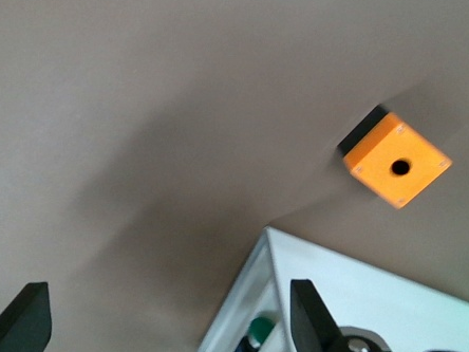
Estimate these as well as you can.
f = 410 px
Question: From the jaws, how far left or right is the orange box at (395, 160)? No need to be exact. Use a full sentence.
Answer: The lateral shift required before the jaws line up with the orange box at (395, 160) is 22 centimeters to the right.

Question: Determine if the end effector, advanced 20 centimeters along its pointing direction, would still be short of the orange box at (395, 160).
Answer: yes

